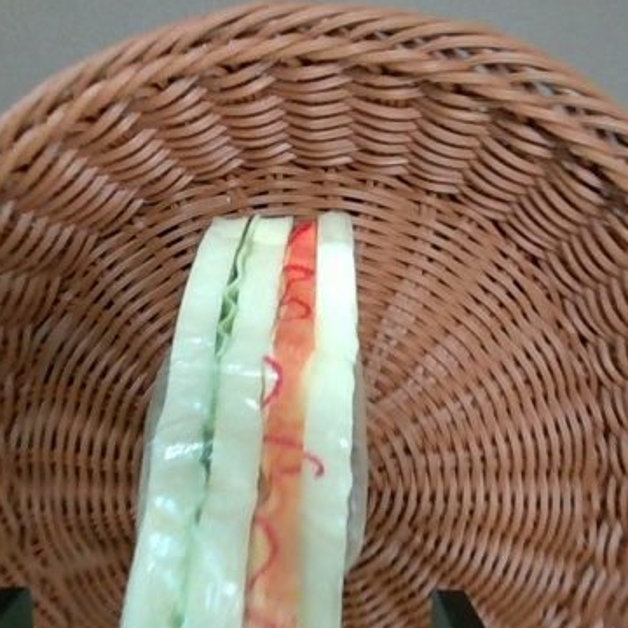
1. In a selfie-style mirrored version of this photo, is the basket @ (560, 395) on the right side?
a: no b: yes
a
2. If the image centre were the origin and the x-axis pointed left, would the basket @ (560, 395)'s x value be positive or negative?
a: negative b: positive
a
